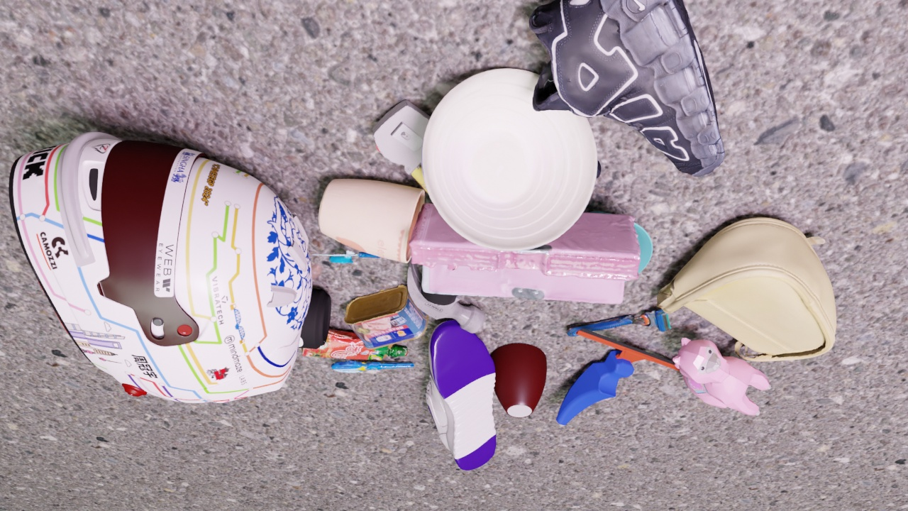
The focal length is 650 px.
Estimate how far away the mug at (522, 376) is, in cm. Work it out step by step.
Edge pixels: (518, 343), (518, 417)
Real size ≈ 11.1 cm
Apparent size = 417 - 343 = 74 px
Distance from the camera = focal length * real size / apparent size = 650 * 11.1 / 74 = 97.5 cm
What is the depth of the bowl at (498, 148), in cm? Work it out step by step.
Edge pixels: (509, 67), (509, 251)
Real size ≈ 18.3 cm
Apparent size = 251 - 67 = 184 px
Distance from the camera = focal length * real size / apparent size = 650 * 18.3 / 184 = 64.6 cm
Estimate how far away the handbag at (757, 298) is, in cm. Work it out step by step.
Edge pixels: (657, 296), (835, 296)
Real size ≈ 22.2 cm
Apparent size = 835 - 657 = 178 px
Distance from the camera = focal length * real size / apparent size = 650 * 22.2 / 178 = 81.1 cm
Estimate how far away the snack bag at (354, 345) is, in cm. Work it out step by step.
Edge pixels: (303, 348), (403, 356)
Real size ≈ 14.7 cm
Apparent size = sqrt((403 - 303)^2 + (356 - 348)^2) = 100 px
Distance from the camera = focal length * real size / apparent size = 650 * 14.7 / 100 = 95.5 cm
